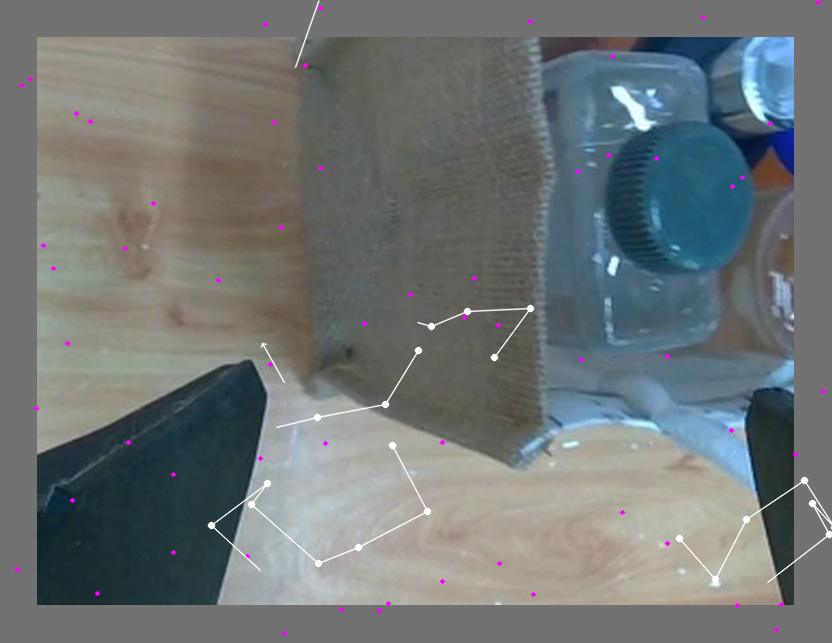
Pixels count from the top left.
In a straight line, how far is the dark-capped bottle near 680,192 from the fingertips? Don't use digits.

Seven centimetres

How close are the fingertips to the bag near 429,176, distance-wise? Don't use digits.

Twelve centimetres

